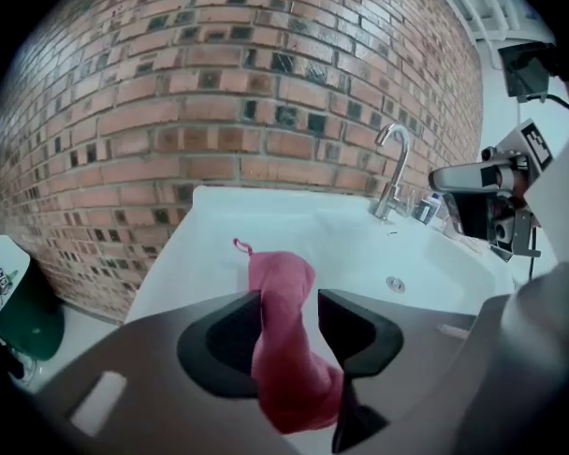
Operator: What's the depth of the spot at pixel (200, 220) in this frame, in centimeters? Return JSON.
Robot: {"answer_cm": 25.5}
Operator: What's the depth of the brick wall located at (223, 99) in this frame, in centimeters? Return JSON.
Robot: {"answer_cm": 21.0}
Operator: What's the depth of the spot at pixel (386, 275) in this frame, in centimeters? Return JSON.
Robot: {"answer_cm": 22.6}
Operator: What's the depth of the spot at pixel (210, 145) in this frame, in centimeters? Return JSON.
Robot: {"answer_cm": 25.3}
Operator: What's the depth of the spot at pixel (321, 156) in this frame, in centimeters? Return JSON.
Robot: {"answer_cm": 32.1}
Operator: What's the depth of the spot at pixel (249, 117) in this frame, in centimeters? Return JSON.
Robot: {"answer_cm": 24.2}
